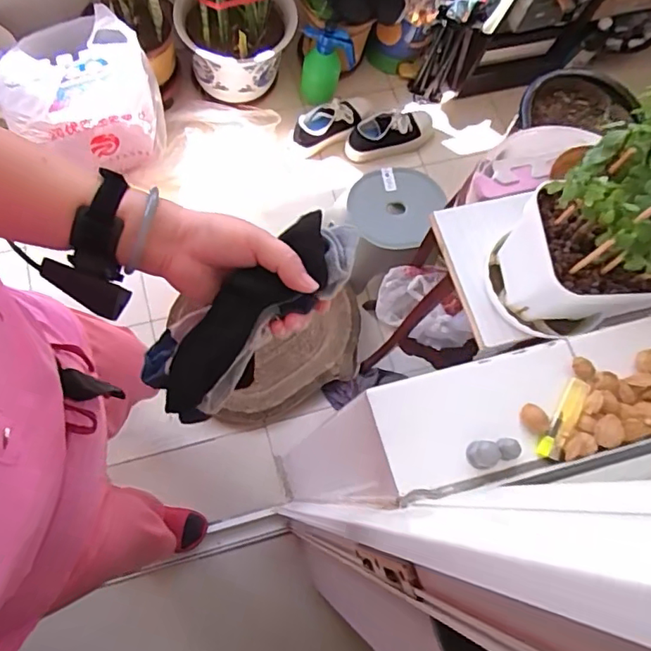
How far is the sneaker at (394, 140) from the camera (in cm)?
154.2
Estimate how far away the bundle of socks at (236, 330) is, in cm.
43.0
